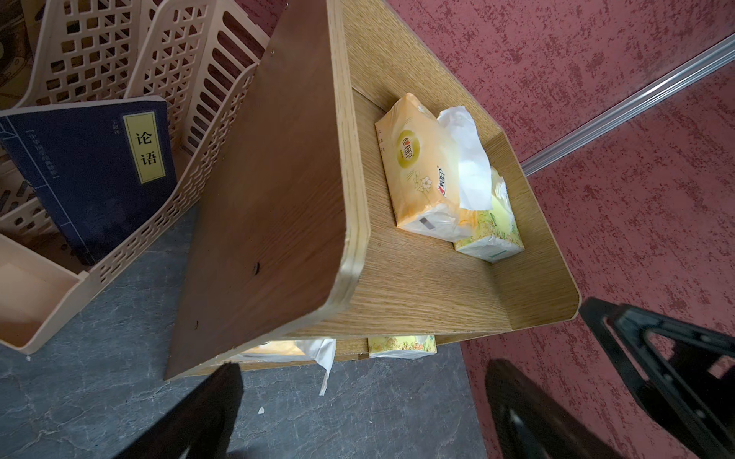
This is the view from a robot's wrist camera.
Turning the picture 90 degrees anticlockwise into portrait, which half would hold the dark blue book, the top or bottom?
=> bottom
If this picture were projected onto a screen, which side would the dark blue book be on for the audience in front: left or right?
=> left
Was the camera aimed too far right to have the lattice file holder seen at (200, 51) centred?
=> yes
